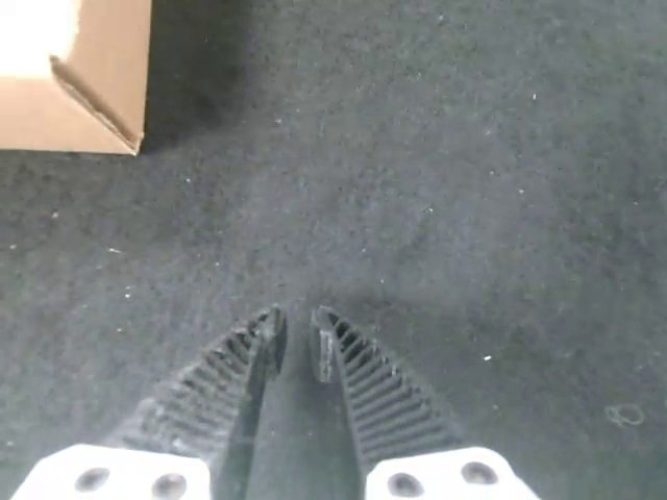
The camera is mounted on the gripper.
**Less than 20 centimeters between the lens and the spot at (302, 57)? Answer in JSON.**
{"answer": true}

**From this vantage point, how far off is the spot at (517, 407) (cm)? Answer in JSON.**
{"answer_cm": 13.5}

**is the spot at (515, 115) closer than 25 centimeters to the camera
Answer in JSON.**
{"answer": true}

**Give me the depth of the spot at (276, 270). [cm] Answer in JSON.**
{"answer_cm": 13.5}

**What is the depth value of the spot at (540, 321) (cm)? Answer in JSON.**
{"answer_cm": 13.8}

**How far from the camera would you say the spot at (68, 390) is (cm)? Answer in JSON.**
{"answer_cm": 12.9}

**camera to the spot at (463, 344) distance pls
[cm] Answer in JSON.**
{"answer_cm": 13.6}

